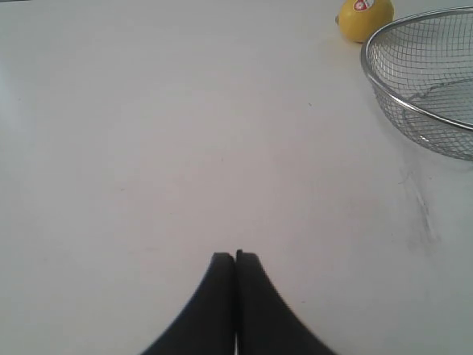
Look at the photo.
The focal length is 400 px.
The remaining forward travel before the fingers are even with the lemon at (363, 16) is 39 centimetres.
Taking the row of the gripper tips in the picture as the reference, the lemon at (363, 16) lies above it.
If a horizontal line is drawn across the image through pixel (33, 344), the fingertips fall above it.
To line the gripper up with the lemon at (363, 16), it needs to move 15 centimetres to the right.
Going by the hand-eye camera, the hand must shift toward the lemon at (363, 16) up.
